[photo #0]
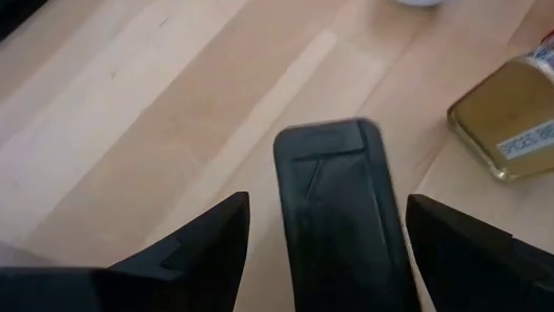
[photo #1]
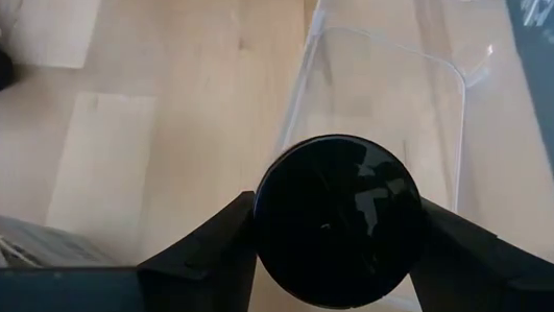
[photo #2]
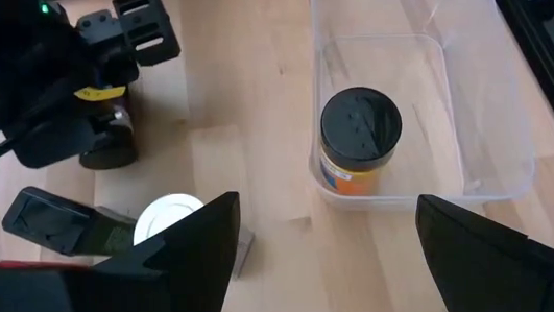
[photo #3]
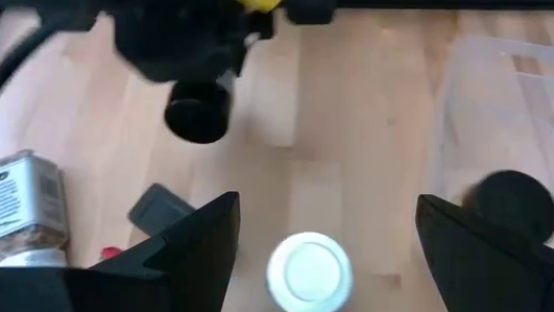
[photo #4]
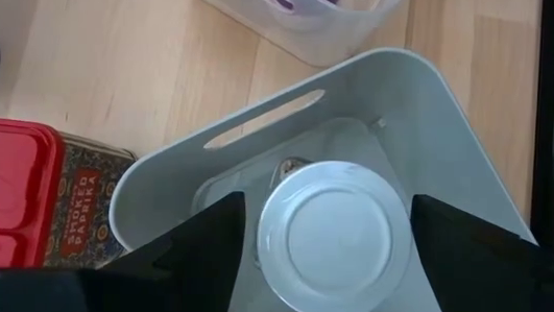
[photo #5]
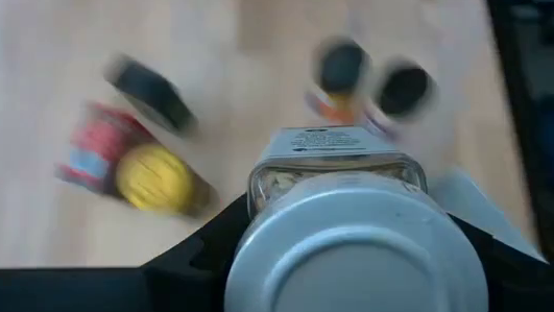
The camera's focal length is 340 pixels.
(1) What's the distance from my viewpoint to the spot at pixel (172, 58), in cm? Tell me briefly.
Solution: Close to 42.0 centimetres.
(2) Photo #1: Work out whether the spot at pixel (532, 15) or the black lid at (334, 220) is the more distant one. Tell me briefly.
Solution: The spot at pixel (532, 15) is the more distant one.
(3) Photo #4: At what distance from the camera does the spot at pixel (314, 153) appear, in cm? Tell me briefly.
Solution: Around 20.6 centimetres.
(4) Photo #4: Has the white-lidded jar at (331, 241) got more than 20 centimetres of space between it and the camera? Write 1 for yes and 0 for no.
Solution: 0
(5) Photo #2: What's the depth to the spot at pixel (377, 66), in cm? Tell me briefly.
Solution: It's about 32.5 centimetres away.
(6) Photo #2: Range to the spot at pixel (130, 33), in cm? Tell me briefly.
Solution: Looks like 24.5 centimetres.
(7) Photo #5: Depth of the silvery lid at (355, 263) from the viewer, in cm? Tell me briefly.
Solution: The camera is 6.1 centimetres from the silvery lid at (355, 263).
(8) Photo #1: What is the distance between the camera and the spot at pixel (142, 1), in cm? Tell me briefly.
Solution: About 22.9 centimetres.
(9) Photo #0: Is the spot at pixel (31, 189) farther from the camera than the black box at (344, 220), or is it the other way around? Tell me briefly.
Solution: That would be the spot at pixel (31, 189).
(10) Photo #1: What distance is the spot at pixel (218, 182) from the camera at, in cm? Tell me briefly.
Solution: That's 19.8 centimetres.
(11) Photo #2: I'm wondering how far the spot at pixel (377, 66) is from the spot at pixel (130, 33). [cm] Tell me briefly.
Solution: The distance is about 21.8 centimetres.
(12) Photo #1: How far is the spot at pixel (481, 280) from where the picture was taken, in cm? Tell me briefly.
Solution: It's roughly 6.2 centimetres from the lens.
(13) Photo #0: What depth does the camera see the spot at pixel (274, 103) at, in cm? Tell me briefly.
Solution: It's 18.6 centimetres away.
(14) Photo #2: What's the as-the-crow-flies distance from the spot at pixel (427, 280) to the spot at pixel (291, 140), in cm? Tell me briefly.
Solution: 16.0 centimetres or so.
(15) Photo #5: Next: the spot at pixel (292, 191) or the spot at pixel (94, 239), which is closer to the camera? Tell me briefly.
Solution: Pretty sure it's the spot at pixel (292, 191).
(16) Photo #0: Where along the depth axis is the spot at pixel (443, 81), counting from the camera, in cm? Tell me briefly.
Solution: Roughly 18.6 centimetres from the viewpoint.
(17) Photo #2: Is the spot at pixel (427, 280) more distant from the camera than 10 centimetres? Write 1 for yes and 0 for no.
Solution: 1
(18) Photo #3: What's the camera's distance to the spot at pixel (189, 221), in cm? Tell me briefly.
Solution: Somewhere near 8.4 centimetres.
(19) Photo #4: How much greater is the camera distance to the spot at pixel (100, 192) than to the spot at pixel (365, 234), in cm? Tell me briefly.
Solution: I'd say 7.2 centimetres.
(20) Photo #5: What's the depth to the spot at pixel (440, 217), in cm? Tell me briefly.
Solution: The depth is 6.1 centimetres.
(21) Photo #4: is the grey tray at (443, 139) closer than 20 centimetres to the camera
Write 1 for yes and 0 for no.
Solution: 1
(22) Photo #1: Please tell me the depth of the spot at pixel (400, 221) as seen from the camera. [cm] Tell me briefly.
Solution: It's roughly 8.6 centimetres from the lens.
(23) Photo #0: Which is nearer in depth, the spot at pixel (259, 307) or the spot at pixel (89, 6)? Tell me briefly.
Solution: The spot at pixel (259, 307) is the nearer one.
